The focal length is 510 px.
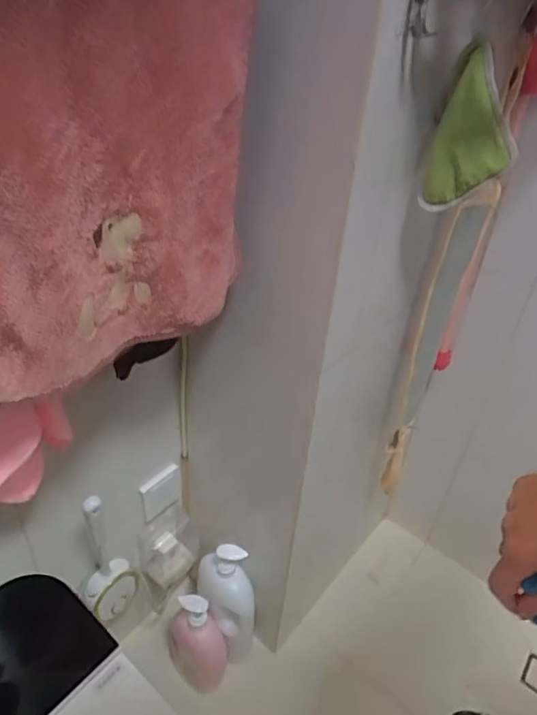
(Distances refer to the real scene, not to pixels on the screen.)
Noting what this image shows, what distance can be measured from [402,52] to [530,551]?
506 millimetres

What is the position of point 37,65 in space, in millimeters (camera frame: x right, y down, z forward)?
(-150, -190, 332)

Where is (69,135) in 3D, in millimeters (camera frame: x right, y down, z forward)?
(-143, -160, 370)

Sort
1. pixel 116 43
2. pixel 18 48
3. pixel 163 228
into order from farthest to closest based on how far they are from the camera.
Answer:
pixel 163 228 > pixel 116 43 > pixel 18 48

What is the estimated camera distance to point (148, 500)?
37.10 inches

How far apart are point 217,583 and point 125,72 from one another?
86.3 cm

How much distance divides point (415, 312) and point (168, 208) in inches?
23.15

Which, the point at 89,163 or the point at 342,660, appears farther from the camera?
the point at 342,660

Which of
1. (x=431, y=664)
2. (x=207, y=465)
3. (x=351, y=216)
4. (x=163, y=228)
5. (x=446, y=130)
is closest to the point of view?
(x=163, y=228)

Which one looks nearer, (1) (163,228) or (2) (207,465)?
(1) (163,228)

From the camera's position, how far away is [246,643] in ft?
3.535

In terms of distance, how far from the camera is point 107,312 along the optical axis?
0.480 meters

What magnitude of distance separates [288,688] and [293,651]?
0.069 meters

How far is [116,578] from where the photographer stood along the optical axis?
0.904 meters

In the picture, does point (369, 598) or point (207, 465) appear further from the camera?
point (369, 598)

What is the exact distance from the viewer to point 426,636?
1172mm

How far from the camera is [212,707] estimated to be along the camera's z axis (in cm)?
102.8

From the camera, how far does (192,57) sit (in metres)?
0.421

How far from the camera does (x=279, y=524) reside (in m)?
1.096

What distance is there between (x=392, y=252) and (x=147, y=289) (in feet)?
1.440

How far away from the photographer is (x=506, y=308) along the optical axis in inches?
39.31

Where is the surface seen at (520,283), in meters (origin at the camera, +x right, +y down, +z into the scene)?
(0.480, -0.141, 0.977)

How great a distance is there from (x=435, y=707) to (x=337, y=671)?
214 mm
